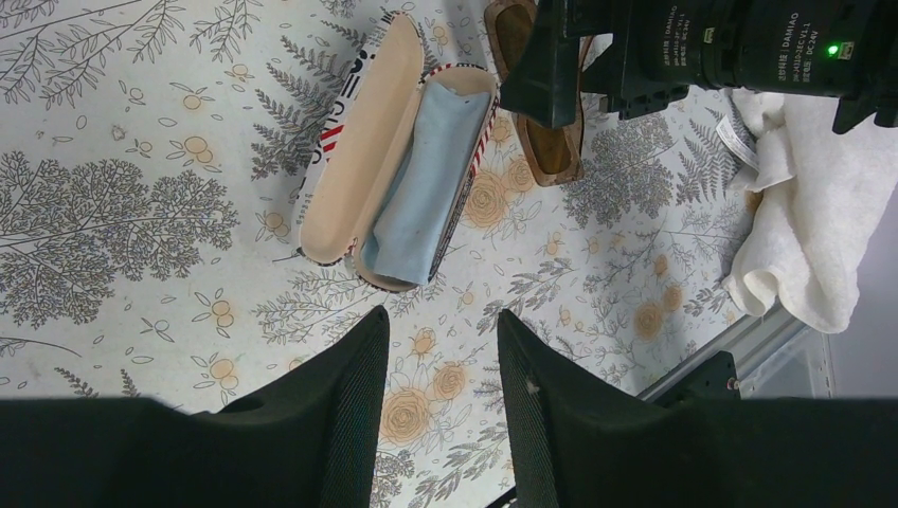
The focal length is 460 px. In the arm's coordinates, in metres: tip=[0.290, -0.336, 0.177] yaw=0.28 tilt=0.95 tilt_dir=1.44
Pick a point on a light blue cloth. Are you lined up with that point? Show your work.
Light blue cloth: pixel (403, 240)
Spot straight below the gripper: (323, 280)
Error right in the image ≈ 0.039 m
Error up in the image ≈ 0.026 m
Image right, in the arm's axes = (cos(yaw), sin(yaw)) = (cos(0.28), sin(0.28)) = (0.961, 0.276)
Image up, in the arm's axes = (-sin(yaw), cos(yaw)) = (-0.276, 0.961)
Move = error right · image right + error up · image up = 0.039 · (0.961, 0.276) + 0.026 · (-0.276, 0.961) = (0.030, 0.036) m
Target = tip + move = (0.290, -0.336) + (0.030, 0.036) = (0.320, -0.300) m
Length of the move = √(0.030² + 0.036²) = 0.047 m
Lined up (within 0.02 m)? 0.047 ≥ 0.02, so no
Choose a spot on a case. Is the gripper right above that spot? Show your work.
Case: pixel (381, 68)
Spot straight below the gripper: (323, 280)
Error right in the image ≈ 0.024 m
Error up in the image ≈ 0.127 m
Image right, in the arm's axes = (cos(yaw), sin(yaw)) = (cos(0.28), sin(0.28)) = (0.961, 0.276)
Image up, in the arm's axes = (-sin(yaw), cos(yaw)) = (-0.276, 0.961)
Move = error right · image right + error up · image up = 0.024 · (0.961, 0.276) + 0.127 · (-0.276, 0.961) = (-0.012, 0.129) m
Target = tip + move = (0.290, -0.336) + (-0.012, 0.129) = (0.278, -0.207) m
Length of the move = √((-0.012)² + 0.129²) = 0.130 m
Lined up (within 0.02 m)? 0.130 ≥ 0.02, so no
